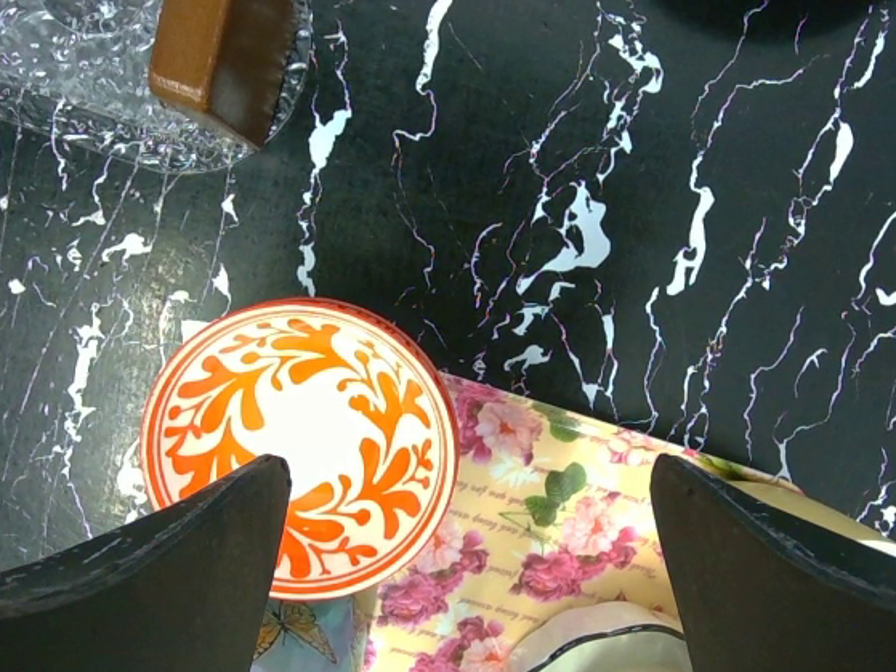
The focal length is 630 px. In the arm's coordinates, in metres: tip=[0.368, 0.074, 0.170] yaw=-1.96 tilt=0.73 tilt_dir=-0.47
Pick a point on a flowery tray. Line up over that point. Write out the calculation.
Flowery tray: at (545, 533)
Going straight down, the gripper lands at: (457, 410)
Gap right in the picture ~ 0.046 m
Gap up in the picture ~ -0.076 m
Picture right, in the arm's axes = (cos(yaw), sin(yaw)) = (cos(-1.96), sin(-1.96)) = (-0.379, -0.925)
Picture up, in the arm's axes = (-sin(yaw), cos(yaw)) = (0.925, -0.379)
Move = gap right * picture right + gap up * picture up = 0.046 * (-0.379, -0.925) + (-0.076) * (0.925, -0.379) = (-0.088, -0.014) m
New position = tip + move = (0.368, 0.074) + (-0.088, -0.014) = (0.280, 0.060) m
Distance to move = sqrt((-0.088)**2 + (-0.014)**2) = 0.089 m
Lined up before the move (within 0.02 m)? 0.089 >= 0.02, so no
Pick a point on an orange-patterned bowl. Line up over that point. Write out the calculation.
Orange-patterned bowl: at (314, 384)
Going straight down, the gripper lands at: (457, 410)
Gap right in the picture ~ -0.061 m
Gap up in the picture ~ 0.005 m
Picture right, in the arm's axes = (cos(yaw), sin(yaw)) = (cos(-1.96), sin(-1.96)) = (-0.379, -0.925)
Picture up, in the arm's axes = (-sin(yaw), cos(yaw)) = (0.925, -0.379)
Move = gap right * picture right + gap up * picture up = -0.061 * (-0.379, -0.925) + 0.005 * (0.925, -0.379) = (0.028, 0.055) m
New position = tip + move = (0.368, 0.074) + (0.028, 0.055) = (0.396, 0.129) m
Distance to move = sqrt(0.028**2 + 0.055**2) = 0.062 m
Lined up before the move (within 0.02 m)? 0.062 >= 0.02, so no
